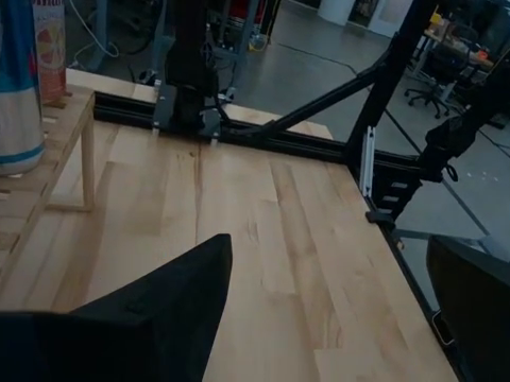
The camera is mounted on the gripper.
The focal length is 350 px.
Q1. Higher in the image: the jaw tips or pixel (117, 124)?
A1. Pixel (117, 124) is higher in the image.

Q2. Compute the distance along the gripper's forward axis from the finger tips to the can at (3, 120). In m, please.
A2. Around 0.125 m to go.

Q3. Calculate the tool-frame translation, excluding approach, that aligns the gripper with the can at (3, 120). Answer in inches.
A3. Move the gripper 8.1 in to the left and 1.0 in up.

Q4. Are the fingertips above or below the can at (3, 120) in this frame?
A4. In the frame, the fingertips are below the can at (3, 120).

